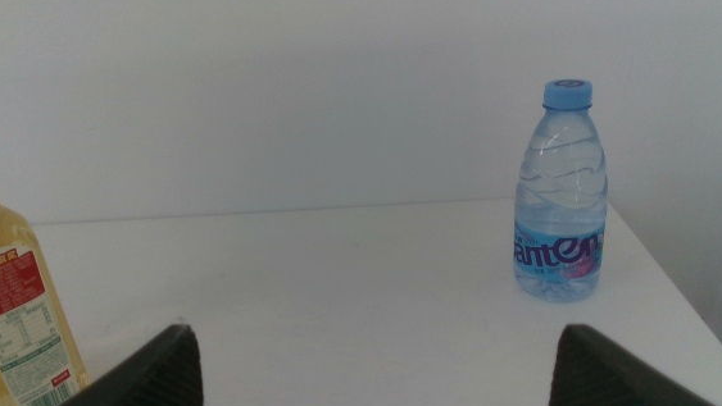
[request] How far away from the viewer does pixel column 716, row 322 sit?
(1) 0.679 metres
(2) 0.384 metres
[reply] 1
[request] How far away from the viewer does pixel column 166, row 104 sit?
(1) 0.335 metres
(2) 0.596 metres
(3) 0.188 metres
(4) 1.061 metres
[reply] 2
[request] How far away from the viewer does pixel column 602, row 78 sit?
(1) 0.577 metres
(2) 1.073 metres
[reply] 1
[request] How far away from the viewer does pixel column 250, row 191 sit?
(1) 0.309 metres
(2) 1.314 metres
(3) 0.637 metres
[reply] 3
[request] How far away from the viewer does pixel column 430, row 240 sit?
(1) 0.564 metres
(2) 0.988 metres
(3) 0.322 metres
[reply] 1
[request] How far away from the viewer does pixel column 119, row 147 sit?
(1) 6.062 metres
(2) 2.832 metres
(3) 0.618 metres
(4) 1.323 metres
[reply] 3
